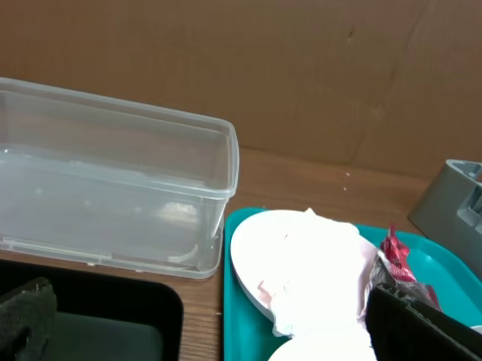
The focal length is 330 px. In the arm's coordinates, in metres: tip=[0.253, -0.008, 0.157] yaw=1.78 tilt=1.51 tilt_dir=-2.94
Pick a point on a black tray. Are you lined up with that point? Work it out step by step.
Black tray: at (91, 321)
Going straight down, the gripper lands: below the image
Gap right in the image: about -0.065 m
Gap up in the image: about 0.105 m
Image right, in the arm's axes = (cos(yaw), sin(yaw)) = (cos(1.78), sin(1.78)) = (-0.208, 0.978)
Image up, in the arm's axes = (-sin(yaw), cos(yaw)) = (-0.978, -0.208)
Move = gap right * image right + gap up * image up = -0.065 * (-0.208, 0.978) + 0.105 * (-0.978, -0.208) = (-0.089, -0.085) m
Target = tip + move = (0.253, -0.008) + (-0.089, -0.085) = (0.164, -0.093) m
Length of the move = sqrt((-0.089)^2 + (-0.085)^2) = 0.123 m
Lined up (within 0.02 m)? 0.123 >= 0.02, so no
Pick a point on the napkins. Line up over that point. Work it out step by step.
Napkins: at (312, 271)
Going straight down, the gripper lands: below the image
Gap right in the image: about 0.144 m
Gap up in the image: about 0.194 m
Image right, in the arm's axes = (cos(yaw), sin(yaw)) = (cos(1.78), sin(1.78)) = (-0.208, 0.978)
Image up, in the arm's axes = (-sin(yaw), cos(yaw)) = (-0.978, -0.208)
Move = gap right * image right + gap up * image up = 0.144 * (-0.208, 0.978) + 0.194 * (-0.978, -0.208) = (-0.220, 0.100) m
Target = tip + move = (0.253, -0.008) + (-0.220, 0.100) = (0.033, 0.092) m
Length of the move = sqrt((-0.220)^2 + 0.100^2) = 0.242 m
Lined up before moving (within 0.02 m)? 0.242 >= 0.02, so no
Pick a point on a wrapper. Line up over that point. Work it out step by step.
Wrapper: at (397, 263)
Going straight down, the gripper lands: below the image
Gap right in the image: about 0.217 m
Gap up in the image: about 0.183 m
Image right, in the arm's axes = (cos(yaw), sin(yaw)) = (cos(1.78), sin(1.78)) = (-0.208, 0.978)
Image up, in the arm's axes = (-sin(yaw), cos(yaw)) = (-0.978, -0.208)
Move = gap right * image right + gap up * image up = 0.217 * (-0.208, 0.978) + 0.183 * (-0.978, -0.208) = (-0.224, 0.174) m
Target = tip + move = (0.253, -0.008) + (-0.224, 0.174) = (0.029, 0.166) m
Length of the move = sqrt((-0.224)^2 + 0.174^2) = 0.284 m
Lined up before moving (within 0.02 m)? 0.284 >= 0.02, so no
